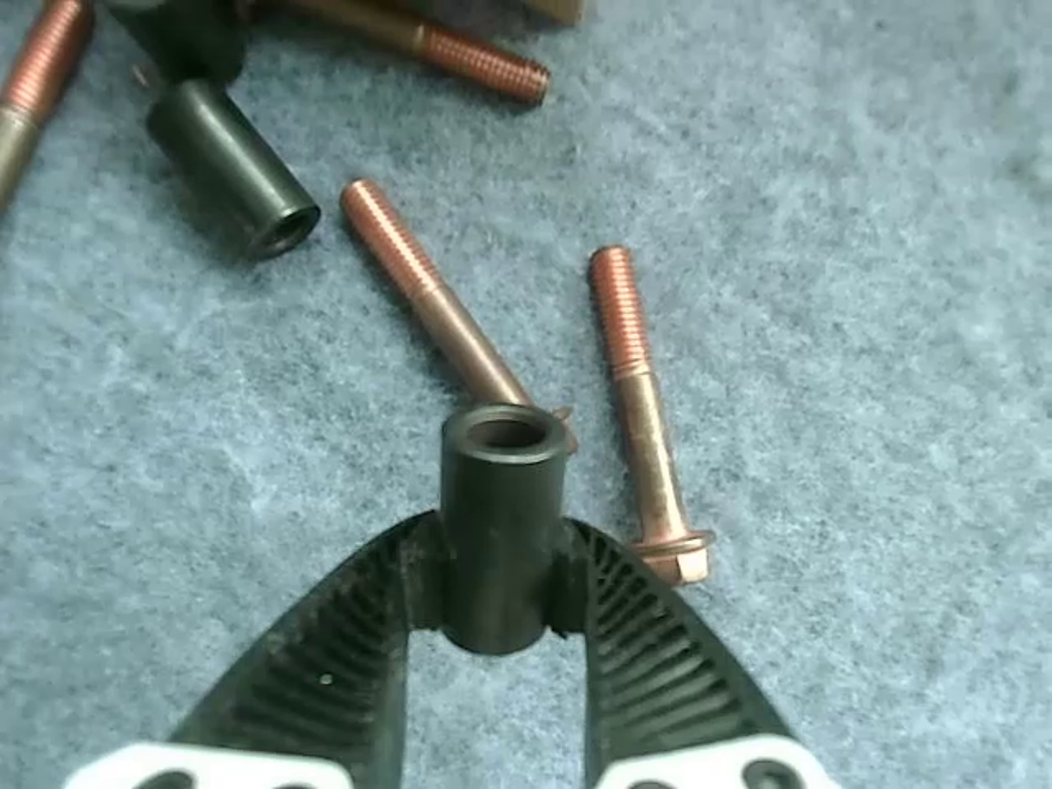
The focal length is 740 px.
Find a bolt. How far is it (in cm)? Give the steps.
Position in the image: (674, 549)
Opposite edges: (591, 261), (686, 583)
Size in pixels = √((686 - 591)² + (583 - 261)²) = 336 px
True size ≈ 7.2 cm
Distance from the camera = focal length × true size / size in pixels = 740 × 7.2 / 336 = 15.9 cm
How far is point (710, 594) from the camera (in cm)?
16.8
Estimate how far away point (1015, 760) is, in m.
0.17
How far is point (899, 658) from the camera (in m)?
0.17
